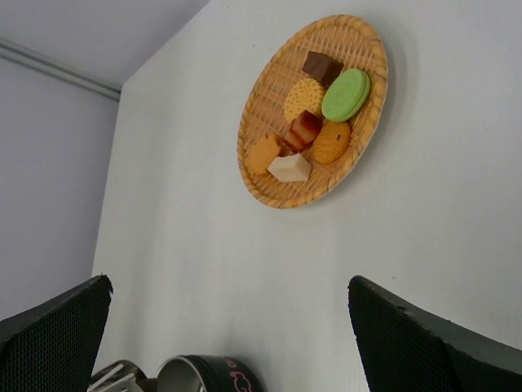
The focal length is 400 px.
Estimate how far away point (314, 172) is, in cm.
35.2
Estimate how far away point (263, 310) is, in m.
0.385
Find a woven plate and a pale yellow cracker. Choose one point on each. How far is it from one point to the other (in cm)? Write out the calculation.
Woven plate: pixel (345, 37), depth ≈ 34.3 cm
Pale yellow cracker: pixel (305, 95), depth ≈ 36.7 cm
Offset across the image ≈ 5.4 cm
Depth offset = 36.7 - 34.3 = 2.4 cm
Total distance = sqrt(offset across the image^2 + depth offset^2) = sqrt(5.4^2 + 2.4^2) = 5.9 cm
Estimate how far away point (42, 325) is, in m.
0.098
